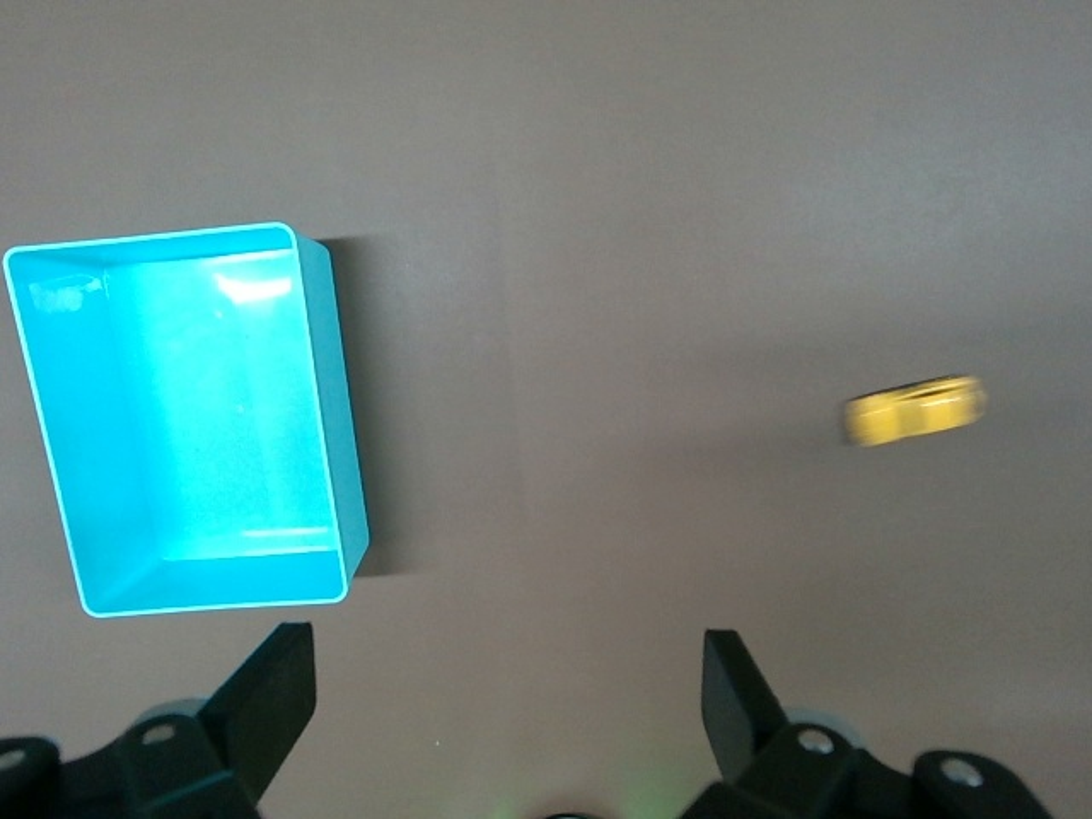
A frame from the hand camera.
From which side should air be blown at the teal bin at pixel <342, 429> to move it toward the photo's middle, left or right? left
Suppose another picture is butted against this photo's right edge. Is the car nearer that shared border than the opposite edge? yes
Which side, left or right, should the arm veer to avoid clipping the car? left
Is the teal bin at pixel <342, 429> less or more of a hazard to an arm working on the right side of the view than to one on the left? less
